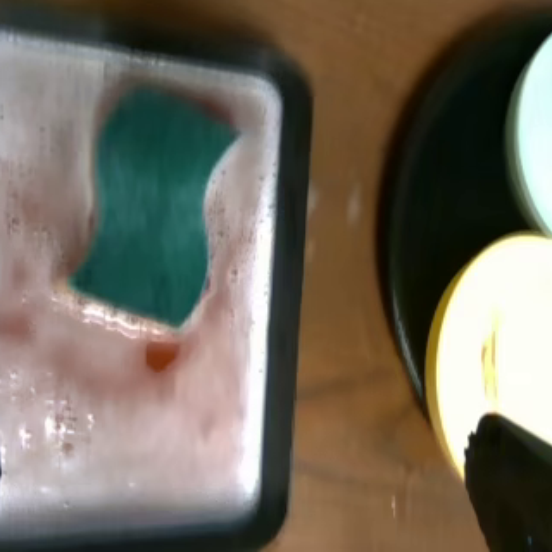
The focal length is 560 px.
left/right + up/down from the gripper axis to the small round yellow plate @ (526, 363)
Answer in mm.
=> Shift 208 mm right and 179 mm down.
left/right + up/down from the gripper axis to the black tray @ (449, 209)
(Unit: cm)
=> It's 15 cm right and 7 cm down.
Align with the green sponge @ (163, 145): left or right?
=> Should be left.
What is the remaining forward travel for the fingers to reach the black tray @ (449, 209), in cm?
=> 28 cm along the approach axis.
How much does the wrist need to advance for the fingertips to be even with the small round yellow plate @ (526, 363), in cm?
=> Looks like 25 cm.
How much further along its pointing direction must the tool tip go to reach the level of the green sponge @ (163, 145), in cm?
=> 21 cm ahead.
